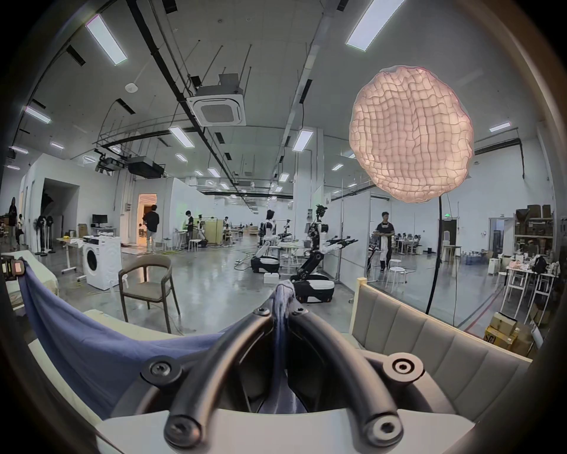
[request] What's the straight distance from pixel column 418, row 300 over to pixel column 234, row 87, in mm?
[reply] about 5375 millimeters
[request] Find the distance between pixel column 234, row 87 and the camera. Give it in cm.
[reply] about 225.3 centimeters
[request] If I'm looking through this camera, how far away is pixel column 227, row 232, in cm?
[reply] about 732.7 centimeters
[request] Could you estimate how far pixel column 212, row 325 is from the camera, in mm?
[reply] about 1653 millimeters
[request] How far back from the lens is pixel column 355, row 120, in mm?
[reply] about 934 millimeters
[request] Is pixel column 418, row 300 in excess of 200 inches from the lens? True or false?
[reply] false
